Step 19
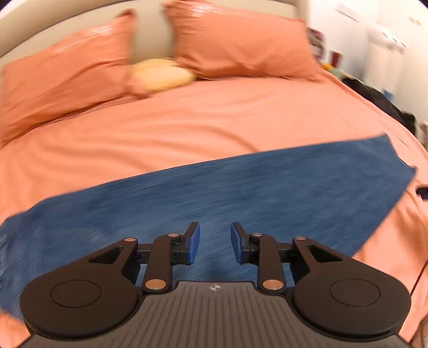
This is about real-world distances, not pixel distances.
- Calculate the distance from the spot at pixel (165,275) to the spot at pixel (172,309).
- 0.017 meters
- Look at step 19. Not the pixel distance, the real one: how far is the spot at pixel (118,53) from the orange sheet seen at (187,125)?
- 0.416 meters
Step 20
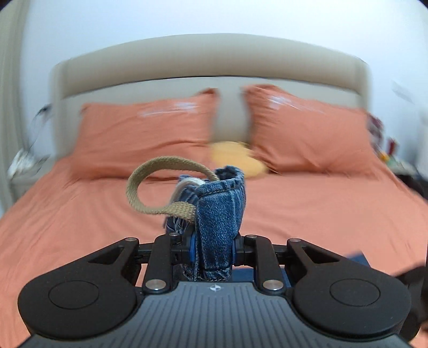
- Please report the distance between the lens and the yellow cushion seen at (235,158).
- 0.785 meters
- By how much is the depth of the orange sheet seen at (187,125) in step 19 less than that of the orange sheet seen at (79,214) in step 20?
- 0.084 meters
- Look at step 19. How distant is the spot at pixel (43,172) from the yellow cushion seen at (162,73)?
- 0.504 meters
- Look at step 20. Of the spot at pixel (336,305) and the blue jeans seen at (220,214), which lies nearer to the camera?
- The spot at pixel (336,305)
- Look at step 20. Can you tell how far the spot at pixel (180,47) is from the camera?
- 0.801 meters
